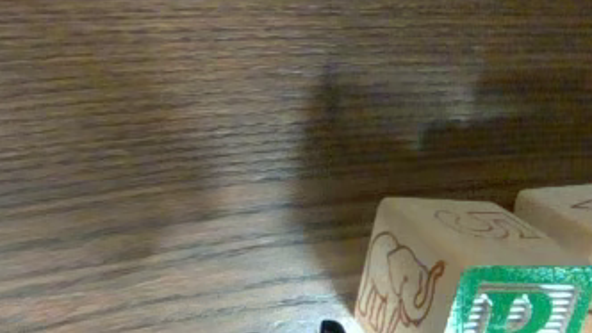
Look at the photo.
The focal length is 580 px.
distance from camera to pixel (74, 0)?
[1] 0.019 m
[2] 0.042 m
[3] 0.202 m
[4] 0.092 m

4

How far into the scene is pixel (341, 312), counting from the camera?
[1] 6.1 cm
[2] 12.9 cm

2

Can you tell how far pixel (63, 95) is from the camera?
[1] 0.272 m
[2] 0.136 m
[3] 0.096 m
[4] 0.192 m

3

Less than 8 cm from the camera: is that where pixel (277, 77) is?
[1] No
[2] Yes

1

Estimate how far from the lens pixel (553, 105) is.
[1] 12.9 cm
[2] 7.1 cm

1

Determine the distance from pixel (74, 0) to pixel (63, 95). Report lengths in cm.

1.6 cm

